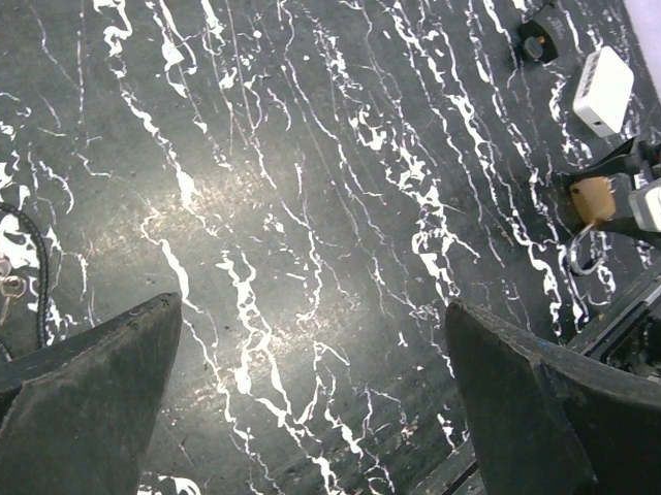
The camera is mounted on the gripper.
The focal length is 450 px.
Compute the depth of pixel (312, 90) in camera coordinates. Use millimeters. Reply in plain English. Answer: Relative to the camera, pixel (312, 90) sits at a depth of 414 mm.
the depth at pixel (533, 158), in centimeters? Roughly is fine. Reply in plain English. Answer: From where the picture was taken, pixel (533, 158) is about 55 cm away.
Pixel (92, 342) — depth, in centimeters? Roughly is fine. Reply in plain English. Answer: From the lens, pixel (92, 342) is about 10 cm away.
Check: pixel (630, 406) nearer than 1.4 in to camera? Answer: No
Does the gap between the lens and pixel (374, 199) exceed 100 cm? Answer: No
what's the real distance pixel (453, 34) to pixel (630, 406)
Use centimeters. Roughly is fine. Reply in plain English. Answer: Measured point to point, pixel (453, 34) and pixel (630, 406) are 52 cm apart.
